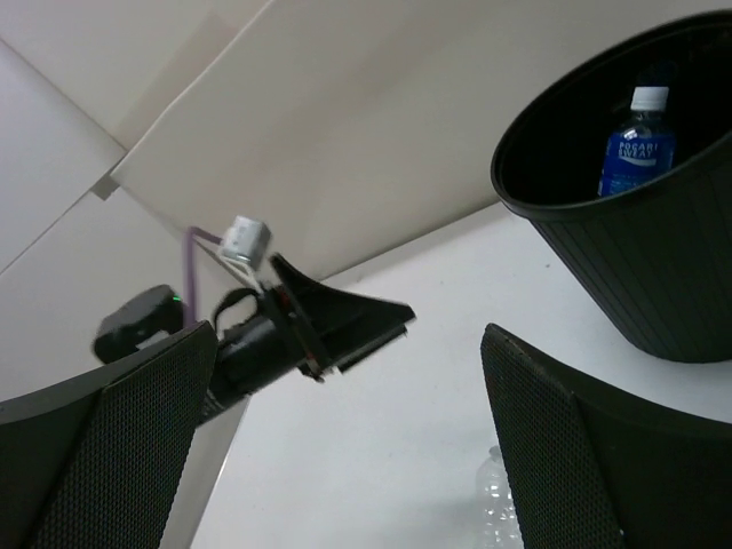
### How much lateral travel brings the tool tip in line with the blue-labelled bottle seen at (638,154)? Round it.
Right: 28 cm.

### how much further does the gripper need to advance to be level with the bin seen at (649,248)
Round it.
About 17 cm.

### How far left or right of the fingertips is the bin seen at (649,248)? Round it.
Right: 23 cm.

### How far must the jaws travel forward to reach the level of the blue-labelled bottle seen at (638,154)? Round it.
About 30 cm.

